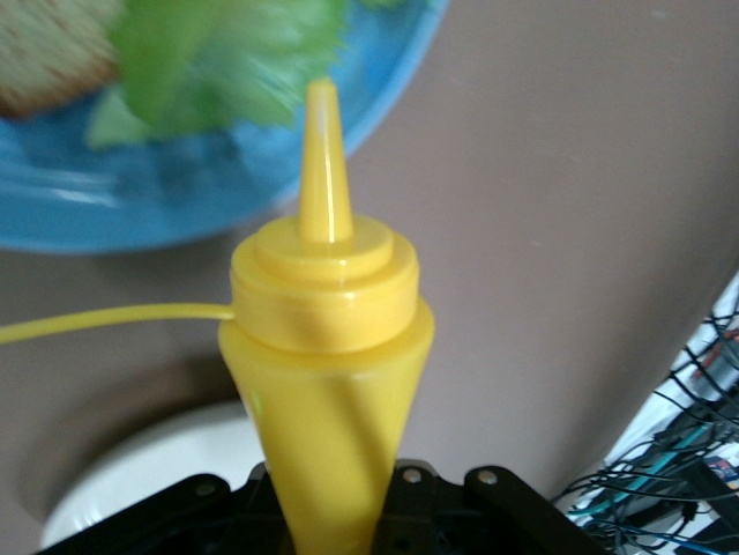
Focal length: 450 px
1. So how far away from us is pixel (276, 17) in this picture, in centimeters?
11.2 centimeters
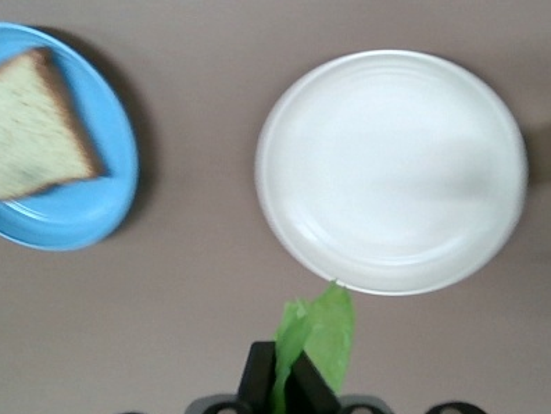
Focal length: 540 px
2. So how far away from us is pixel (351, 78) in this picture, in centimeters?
38.6 centimeters
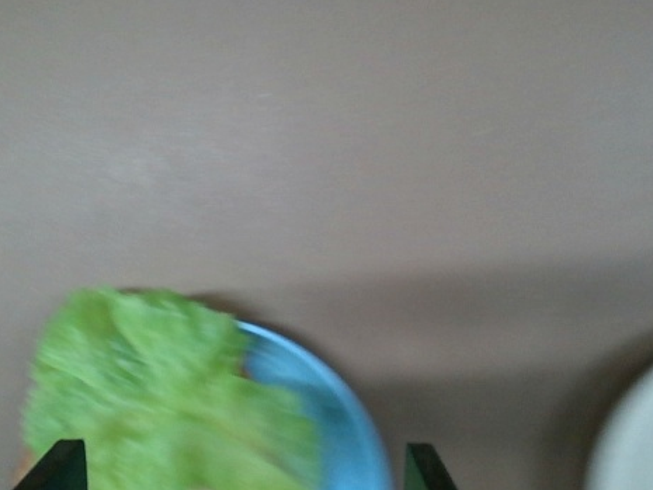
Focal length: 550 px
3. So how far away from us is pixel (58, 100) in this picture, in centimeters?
30.3 centimeters
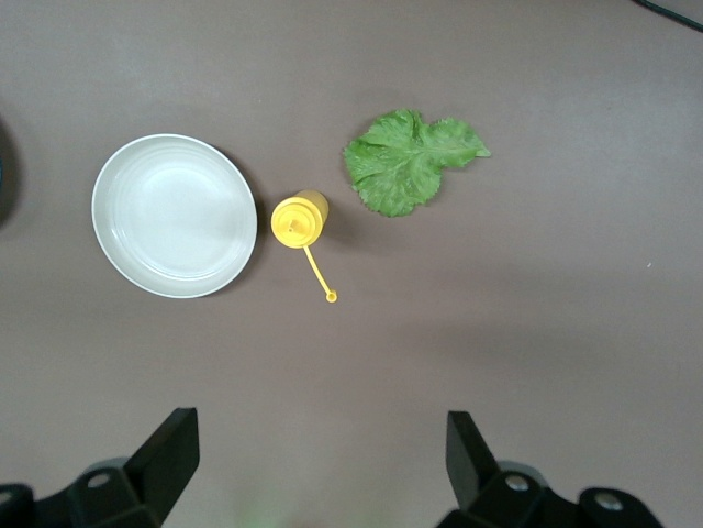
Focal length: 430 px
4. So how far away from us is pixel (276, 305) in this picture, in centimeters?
55.9 centimeters
